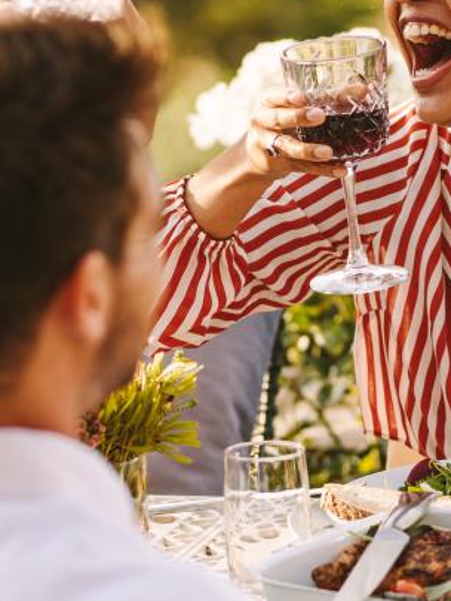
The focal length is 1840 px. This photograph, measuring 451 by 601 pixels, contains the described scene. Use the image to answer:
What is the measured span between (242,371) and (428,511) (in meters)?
1.72

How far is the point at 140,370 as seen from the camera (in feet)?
8.58

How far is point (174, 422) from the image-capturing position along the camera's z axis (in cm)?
263

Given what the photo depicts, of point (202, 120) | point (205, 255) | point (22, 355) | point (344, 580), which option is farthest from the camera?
point (202, 120)

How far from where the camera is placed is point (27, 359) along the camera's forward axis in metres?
1.39

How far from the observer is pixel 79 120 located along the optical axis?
4.51 feet

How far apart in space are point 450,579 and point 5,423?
90 centimetres

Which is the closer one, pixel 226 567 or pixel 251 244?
pixel 226 567

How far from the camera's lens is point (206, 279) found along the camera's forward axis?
3426 mm

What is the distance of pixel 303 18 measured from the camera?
8704mm

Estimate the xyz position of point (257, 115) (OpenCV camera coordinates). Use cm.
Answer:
(5, -30, 293)

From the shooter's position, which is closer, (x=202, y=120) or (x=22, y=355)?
(x=22, y=355)

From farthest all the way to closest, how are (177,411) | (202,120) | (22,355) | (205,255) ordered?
(202,120), (205,255), (177,411), (22,355)

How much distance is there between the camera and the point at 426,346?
135 inches

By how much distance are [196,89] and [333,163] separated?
5.61 meters

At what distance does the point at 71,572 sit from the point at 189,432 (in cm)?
138

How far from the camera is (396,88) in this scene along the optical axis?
4.18 meters

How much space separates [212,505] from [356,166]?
0.87 meters

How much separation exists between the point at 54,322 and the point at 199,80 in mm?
7207

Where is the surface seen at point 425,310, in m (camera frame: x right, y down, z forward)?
(0.37, 0.02, 3.43)

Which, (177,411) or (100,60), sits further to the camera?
(177,411)

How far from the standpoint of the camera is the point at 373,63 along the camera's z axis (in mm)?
2783

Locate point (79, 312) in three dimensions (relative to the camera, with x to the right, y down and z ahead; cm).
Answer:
(-11, 1, 139)
